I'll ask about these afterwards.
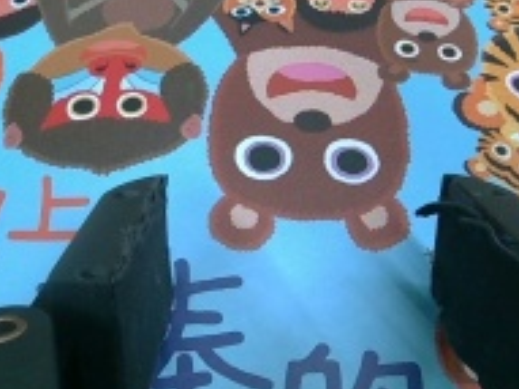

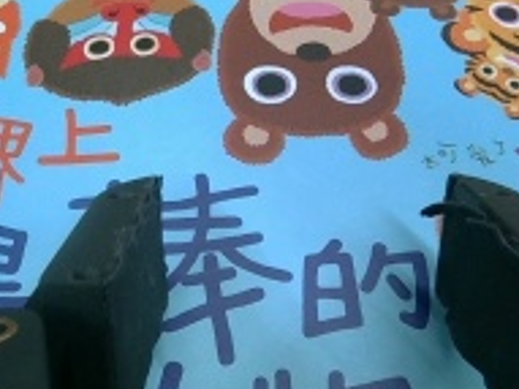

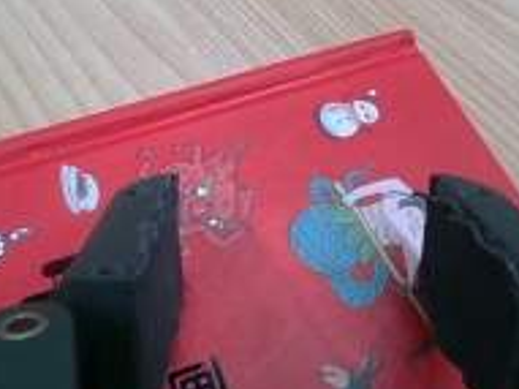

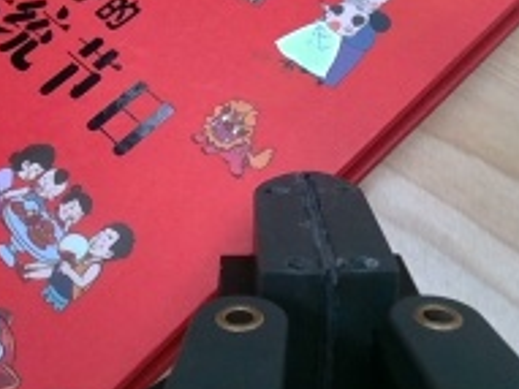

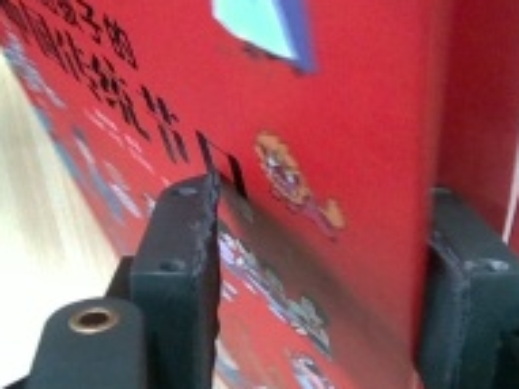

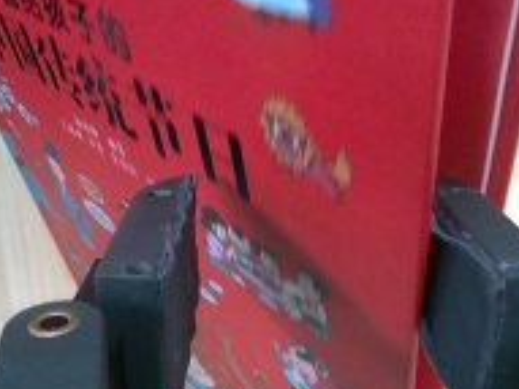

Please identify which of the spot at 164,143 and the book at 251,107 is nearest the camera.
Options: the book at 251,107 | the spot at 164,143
the book at 251,107
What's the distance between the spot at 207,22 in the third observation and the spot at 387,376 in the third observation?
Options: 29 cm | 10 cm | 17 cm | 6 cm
10 cm
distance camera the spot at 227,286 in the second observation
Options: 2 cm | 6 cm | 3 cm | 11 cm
11 cm
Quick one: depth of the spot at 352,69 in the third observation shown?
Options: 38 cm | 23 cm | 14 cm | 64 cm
14 cm
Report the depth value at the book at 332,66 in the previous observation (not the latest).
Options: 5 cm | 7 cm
7 cm
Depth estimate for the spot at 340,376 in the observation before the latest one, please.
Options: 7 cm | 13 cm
13 cm
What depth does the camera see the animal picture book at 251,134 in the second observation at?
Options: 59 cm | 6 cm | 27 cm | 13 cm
13 cm
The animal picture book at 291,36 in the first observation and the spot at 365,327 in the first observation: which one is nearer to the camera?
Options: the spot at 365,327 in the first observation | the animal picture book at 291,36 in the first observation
the spot at 365,327 in the first observation
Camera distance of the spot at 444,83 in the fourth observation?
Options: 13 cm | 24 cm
13 cm
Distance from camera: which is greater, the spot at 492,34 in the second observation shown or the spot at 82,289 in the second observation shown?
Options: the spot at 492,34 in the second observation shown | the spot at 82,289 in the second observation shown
the spot at 492,34 in the second observation shown
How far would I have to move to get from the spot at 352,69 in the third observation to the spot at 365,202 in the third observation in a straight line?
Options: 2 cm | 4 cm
4 cm
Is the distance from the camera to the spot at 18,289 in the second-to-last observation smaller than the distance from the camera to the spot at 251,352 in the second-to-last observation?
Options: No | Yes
No
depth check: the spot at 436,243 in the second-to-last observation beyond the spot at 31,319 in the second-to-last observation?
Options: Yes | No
No
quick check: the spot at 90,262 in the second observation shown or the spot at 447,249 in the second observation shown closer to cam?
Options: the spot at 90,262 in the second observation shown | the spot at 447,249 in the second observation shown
the spot at 90,262 in the second observation shown
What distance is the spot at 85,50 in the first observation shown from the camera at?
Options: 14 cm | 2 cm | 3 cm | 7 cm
14 cm
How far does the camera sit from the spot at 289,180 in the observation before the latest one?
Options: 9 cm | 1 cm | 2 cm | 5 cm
9 cm
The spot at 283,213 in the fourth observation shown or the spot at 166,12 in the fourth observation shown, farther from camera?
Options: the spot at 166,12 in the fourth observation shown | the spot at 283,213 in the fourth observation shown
the spot at 166,12 in the fourth observation shown
